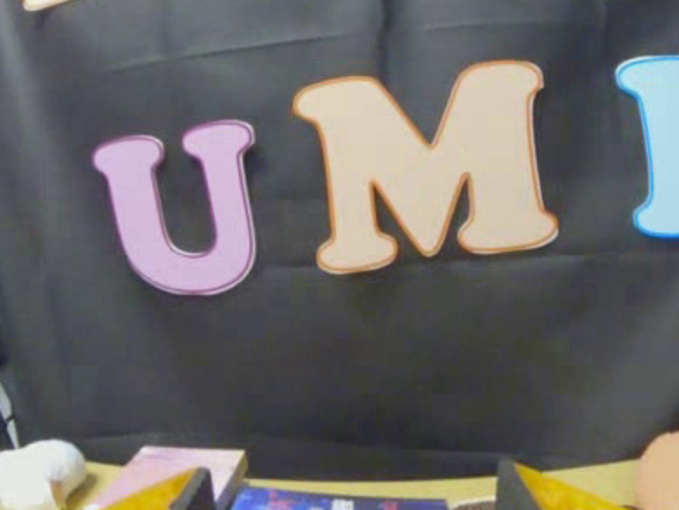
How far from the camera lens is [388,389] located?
2.908 feet

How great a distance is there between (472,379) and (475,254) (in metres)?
0.226

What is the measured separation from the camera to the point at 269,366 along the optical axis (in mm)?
925

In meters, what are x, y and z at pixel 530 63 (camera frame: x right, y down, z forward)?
(0.286, -0.334, 0.780)

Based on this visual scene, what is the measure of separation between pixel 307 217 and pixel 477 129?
0.300m

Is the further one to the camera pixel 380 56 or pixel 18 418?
pixel 18 418

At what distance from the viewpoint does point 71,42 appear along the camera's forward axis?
0.924 metres

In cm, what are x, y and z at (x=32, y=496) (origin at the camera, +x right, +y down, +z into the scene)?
(-43.8, 38.6, 64.6)

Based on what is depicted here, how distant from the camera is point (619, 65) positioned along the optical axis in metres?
0.761

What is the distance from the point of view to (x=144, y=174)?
0.925m

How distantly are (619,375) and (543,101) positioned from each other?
0.502m

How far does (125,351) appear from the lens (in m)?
0.983

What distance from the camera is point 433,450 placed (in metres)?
0.882

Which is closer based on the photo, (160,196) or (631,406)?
(631,406)

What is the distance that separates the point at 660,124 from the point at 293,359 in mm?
733

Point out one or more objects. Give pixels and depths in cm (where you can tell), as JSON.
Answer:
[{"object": "pink book", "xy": [189, 460]}, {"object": "white plush", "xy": [33, 481], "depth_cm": 66.9}]

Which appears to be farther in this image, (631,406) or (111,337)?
(111,337)

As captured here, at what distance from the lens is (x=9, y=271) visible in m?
0.991
